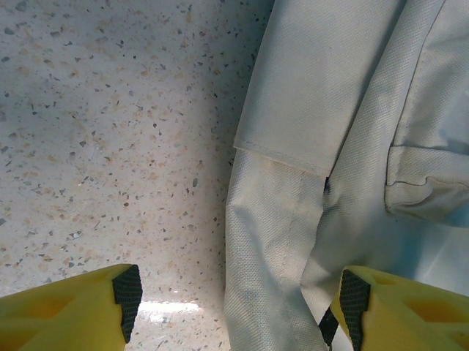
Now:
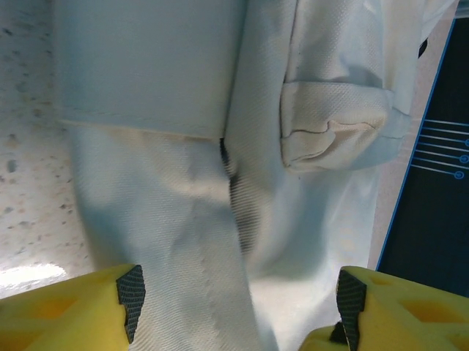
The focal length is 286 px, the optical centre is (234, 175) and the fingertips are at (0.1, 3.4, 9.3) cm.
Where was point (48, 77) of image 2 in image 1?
[228, 125]
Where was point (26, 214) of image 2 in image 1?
[193, 219]
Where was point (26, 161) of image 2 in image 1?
[203, 181]
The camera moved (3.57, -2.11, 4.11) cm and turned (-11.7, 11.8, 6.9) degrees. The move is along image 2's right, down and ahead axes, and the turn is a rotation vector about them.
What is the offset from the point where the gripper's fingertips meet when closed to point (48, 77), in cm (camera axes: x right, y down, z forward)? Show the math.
Same point in image 1: (228, 125)
Lens distortion: small
Corrected for the turn = (228, 125) rotated by (11.7, -11.8, -6.9) degrees = (155, 64)
Parallax in x = 155 − 48 = 107 px
Pixels from centre = 155 − 234 = -79 px
Depth = (focal length × move right − pixels from centre × move ahead) ÷ parallax = (286 × 3.57 − (-79) × 4.11) ÷ 107 = (1021.02 − (-324.69)) ÷ 107 = 1345.71 ÷ 107 = 12.6 cm
Right of the camera = (x − centre x) × depth ÷ focal length = (48 − 234) × 12.6 ÷ 286 = -8.2 cm
Down from the camera = (y − centre y) × depth ÷ focal length = (77 − 175) × 12.6 ÷ 286 = -4.3 cm
Offset = (right, down, depth) − fingertips = (-8.2, -4.3, 12.6) − (0.1, 3.4, 9.3) = (-8.3, -7.7, 3.3) cm
If I closed now, would that point be between the fingertips? no
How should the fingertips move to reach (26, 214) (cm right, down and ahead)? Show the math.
Same point in image 1: (193, 219)
Lens distortion: small
Corrected for the turn = (193, 219) rotated by (11.7, -11.8, -6.9) degrees = (133, 169)
Parallax in x = 133 − 26 = 107 px
Pixels from centre = 133 − 234 = -101 px
Depth = (focal length × move right − pixels from centre × move ahead) ÷ parallax = (286 × 3.57 − (-101) × 4.11) ÷ 107 = (1021.02 − (-415.11)) ÷ 107 = 1436.13 ÷ 107 = 13.4 cm
Right of the camera = (x − centre x) × depth ÷ focal length = (26 − 234) × 13.4 ÷ 286 = -9.7 cm
Down from the camera = (y − centre y) × depth ÷ focal length = (214 − 175) × 13.4 ÷ 286 = 1.8 cm
Offset = (right, down, depth) − fingertips = (-9.7, 1.8, 13.4) − (0.1, 3.4, 9.3) = (-9.8, -1.6, 4.1) cm
If I closed now, would that point be between the fingertips? no
